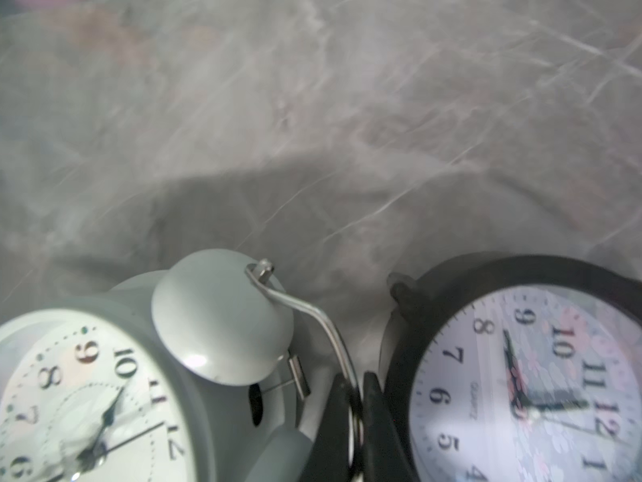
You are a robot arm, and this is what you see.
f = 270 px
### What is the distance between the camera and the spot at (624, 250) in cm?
10.6 centimeters

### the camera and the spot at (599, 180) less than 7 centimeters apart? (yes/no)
no

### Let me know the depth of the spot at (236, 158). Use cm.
14.4 centimeters

